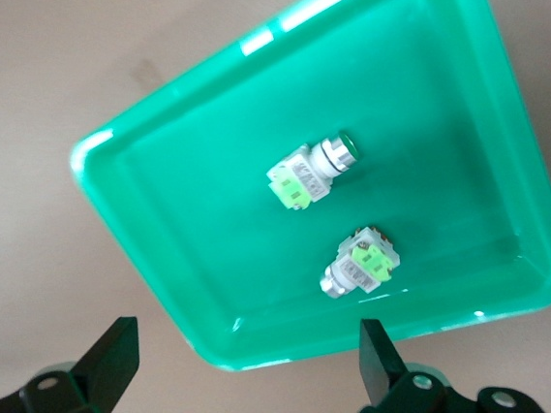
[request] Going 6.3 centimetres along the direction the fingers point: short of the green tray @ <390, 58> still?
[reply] yes
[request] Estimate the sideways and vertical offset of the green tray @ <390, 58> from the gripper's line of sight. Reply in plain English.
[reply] That's 8.9 centimetres right and 13.9 centimetres up.
